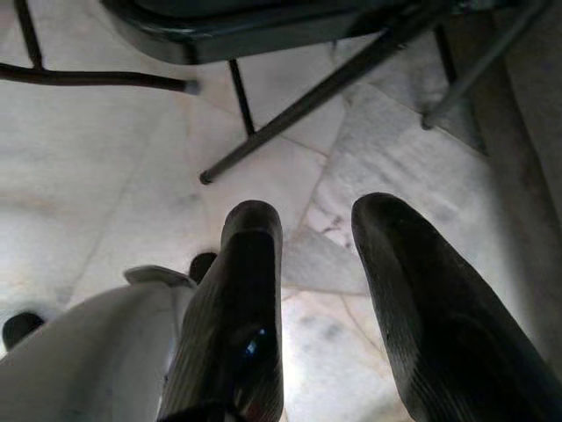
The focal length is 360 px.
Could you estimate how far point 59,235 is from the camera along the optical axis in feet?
2.06

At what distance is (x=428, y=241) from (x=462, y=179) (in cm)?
69.3

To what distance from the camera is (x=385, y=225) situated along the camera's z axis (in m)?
0.08

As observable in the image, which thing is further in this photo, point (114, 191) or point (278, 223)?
point (114, 191)

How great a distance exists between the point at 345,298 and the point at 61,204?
1.771 feet

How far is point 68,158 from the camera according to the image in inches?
25.04

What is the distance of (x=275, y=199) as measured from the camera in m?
0.65

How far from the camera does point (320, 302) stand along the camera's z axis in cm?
65.1

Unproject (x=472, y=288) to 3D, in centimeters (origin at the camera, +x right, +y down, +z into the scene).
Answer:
(3.4, 1.4, 6.2)

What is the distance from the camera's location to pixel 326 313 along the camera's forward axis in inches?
25.61

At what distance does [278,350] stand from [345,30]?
265 millimetres

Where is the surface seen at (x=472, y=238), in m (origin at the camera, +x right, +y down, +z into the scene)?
(0.370, 0.058, 0.682)

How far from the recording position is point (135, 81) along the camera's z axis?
1.861 ft

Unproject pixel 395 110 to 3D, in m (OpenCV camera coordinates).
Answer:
(0.220, -0.188, 0.680)

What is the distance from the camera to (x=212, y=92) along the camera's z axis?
65.1 cm

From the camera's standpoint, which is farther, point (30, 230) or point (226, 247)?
point (30, 230)

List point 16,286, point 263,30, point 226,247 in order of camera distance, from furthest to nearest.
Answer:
point 16,286 > point 263,30 > point 226,247

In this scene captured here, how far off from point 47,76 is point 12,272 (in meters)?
0.35

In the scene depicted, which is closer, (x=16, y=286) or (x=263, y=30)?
(x=263, y=30)

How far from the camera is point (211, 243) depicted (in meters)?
0.64

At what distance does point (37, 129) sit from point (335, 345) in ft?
2.19

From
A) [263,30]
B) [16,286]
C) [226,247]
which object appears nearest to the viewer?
[226,247]

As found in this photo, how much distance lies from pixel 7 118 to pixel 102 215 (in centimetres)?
24.8
